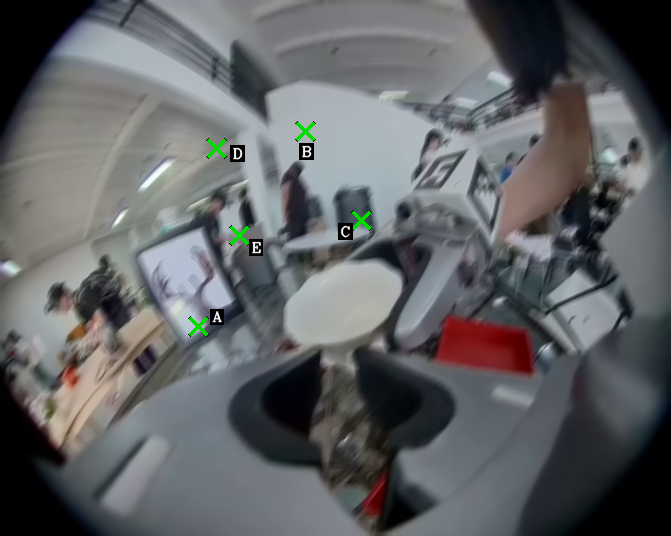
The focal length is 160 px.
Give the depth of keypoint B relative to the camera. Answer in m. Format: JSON {"value_m": 2.43}
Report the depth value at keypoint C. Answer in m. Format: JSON {"value_m": 2.37}
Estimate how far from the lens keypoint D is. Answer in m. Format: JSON {"value_m": 2.16}
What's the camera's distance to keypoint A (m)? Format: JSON {"value_m": 0.23}
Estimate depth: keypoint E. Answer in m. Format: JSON {"value_m": 0.41}
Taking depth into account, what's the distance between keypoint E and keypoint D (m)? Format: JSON {"value_m": 3.52}
